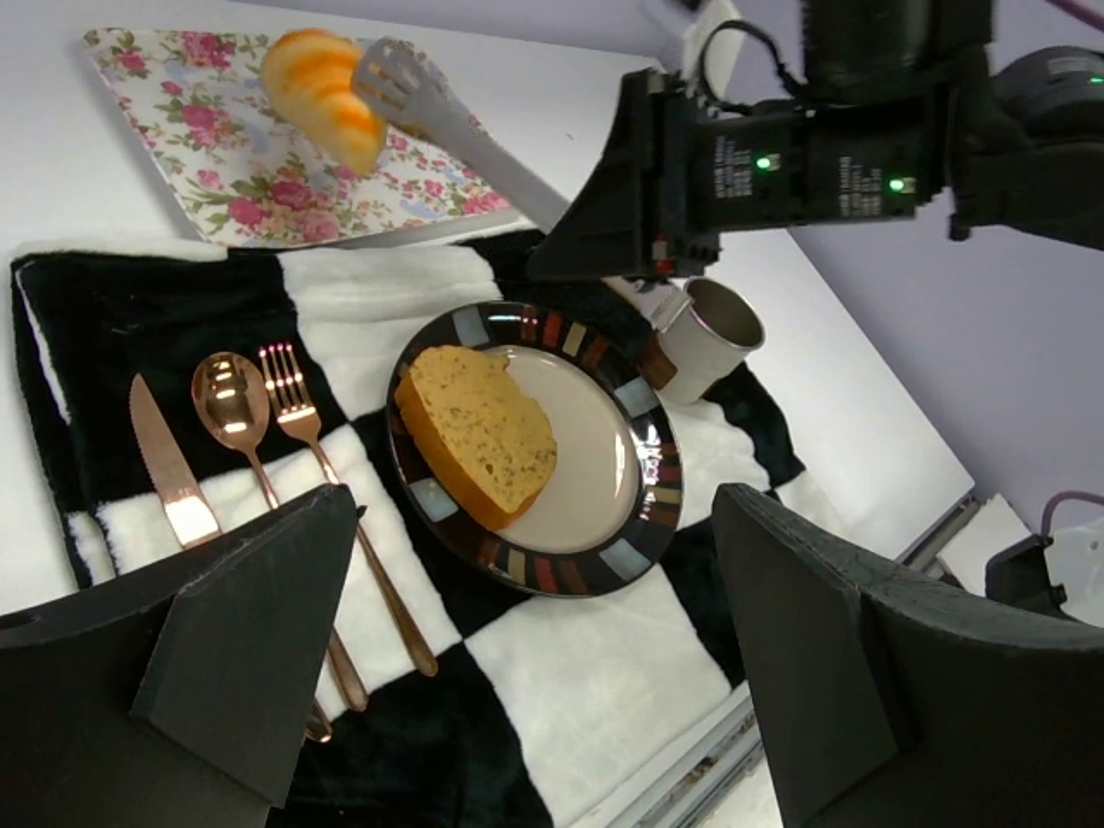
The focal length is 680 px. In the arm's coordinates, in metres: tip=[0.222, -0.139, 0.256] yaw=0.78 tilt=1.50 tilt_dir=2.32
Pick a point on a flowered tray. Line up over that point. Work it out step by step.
Flowered tray: at (247, 176)
Where the gripper would land: (315, 709)
Gap right in the picture ≈ -0.118 m
Gap up in the picture ≈ 0.350 m
Picture right, in the arm's axes = (cos(yaw), sin(yaw)) = (cos(0.78), sin(0.78)) = (0.711, 0.703)
Picture up, in the arm's axes = (-sin(yaw), cos(yaw)) = (-0.703, 0.711)
Move = gap right × picture right + gap up × picture up = -0.118 × (0.711, 0.703) + 0.350 × (-0.703, 0.711) = (-0.330, 0.166) m
New position = tip + move = (0.222, -0.139) + (-0.330, 0.166) = (-0.108, 0.027) m
Distance to move = √((-0.330)² + 0.166²) = 0.369 m
Lined up before moving (within 0.02 m)? 0.369 ≥ 0.02, so no
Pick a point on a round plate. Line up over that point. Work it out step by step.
Round plate: at (599, 525)
Where the gripper would land: (315, 709)
Gap right in the picture ≈ 0.163 m
Gap up in the picture ≈ 0.133 m
Picture right, in the arm's axes = (cos(yaw), sin(yaw)) = (cos(0.78), sin(0.78)) = (0.711, 0.703)
Picture up, in the arm's axes = (-sin(yaw), cos(yaw)) = (-0.703, 0.711)
Move = gap right × picture right + gap up × picture up = 0.163 × (0.711, 0.703) + 0.133 × (-0.703, 0.711) = (0.022, 0.209) m
New position = tip + move = (0.222, -0.139) + (0.022, 0.209) = (0.244, 0.070) m
Distance to move = √(0.022² + 0.209²) = 0.210 m
Lined up before moving (within 0.02 m)? 0.210 ≥ 0.02, so no
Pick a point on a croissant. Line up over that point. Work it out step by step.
Croissant: at (307, 68)
Where the gripper would land: (315, 709)
Gap right in the picture ≈ -0.095 m
Gap up in the picture ≈ 0.359 m
Picture right, in the arm's axes = (cos(yaw), sin(yaw)) = (cos(0.78), sin(0.78)) = (0.711, 0.703)
Picture up, in the arm's axes = (-sin(yaw), cos(yaw)) = (-0.703, 0.711)
Move = gap right × picture right + gap up × picture up = -0.095 × (0.711, 0.703) + 0.359 × (-0.703, 0.711) = (-0.320, 0.188) m
New position = tip + move = (0.222, -0.139) + (-0.320, 0.188) = (-0.098, 0.049) m
Distance to move = √((-0.320)² + 0.188²) = 0.371 m
Lined up before moving (within 0.02 m)? 0.371 ≥ 0.02, so no
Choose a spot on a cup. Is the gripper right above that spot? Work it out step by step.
Cup: at (708, 332)
Where the gripper would land: (315, 709)
Gap right in the picture ≈ 0.218 m
Gap up in the picture ≈ 0.273 m
Picture right, in the arm's axes = (cos(yaw), sin(yaw)) = (cos(0.78), sin(0.78)) = (0.711, 0.703)
Picture up, in the arm's axes = (-sin(yaw), cos(yaw)) = (-0.703, 0.711)
Move = gap right × picture right + gap up × picture up = 0.218 × (0.711, 0.703) + 0.273 × (-0.703, 0.711) = (-0.037, 0.347) m
New position = tip + move = (0.222, -0.139) + (-0.037, 0.347) = (0.185, 0.208) m
Distance to move = √((-0.037)² + 0.347²) = 0.349 m
Lined up (within 0.02 m)? 0.349 ≥ 0.02, so no
